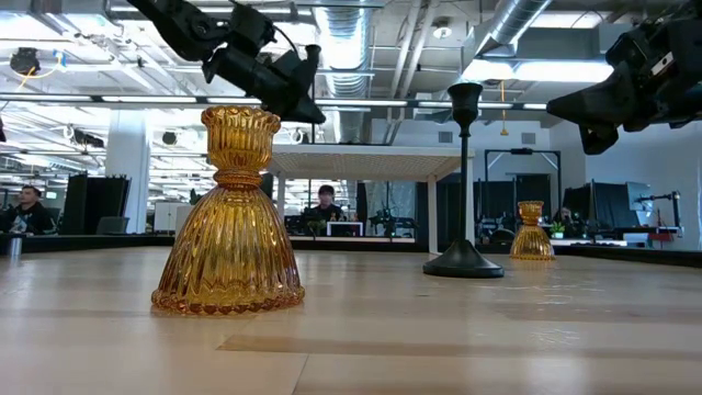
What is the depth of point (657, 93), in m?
0.37
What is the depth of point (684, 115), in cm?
37.9
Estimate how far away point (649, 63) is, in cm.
37.8
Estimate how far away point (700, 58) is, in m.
0.31
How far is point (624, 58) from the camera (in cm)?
41.5
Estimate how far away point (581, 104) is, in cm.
39.5
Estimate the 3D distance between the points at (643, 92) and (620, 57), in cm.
8.1
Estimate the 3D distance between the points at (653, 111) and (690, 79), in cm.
7.4
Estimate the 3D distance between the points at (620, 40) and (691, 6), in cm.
7.4
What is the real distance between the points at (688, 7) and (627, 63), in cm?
8.1
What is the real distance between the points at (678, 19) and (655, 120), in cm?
10.3
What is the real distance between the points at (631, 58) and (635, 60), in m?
0.006
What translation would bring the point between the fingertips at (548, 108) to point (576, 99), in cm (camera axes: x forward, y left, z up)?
-1.4, -2.3, 0.6
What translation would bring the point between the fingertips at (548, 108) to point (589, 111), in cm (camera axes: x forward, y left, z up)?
-2.3, -3.2, -0.9
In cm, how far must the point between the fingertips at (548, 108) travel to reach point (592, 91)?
4.4
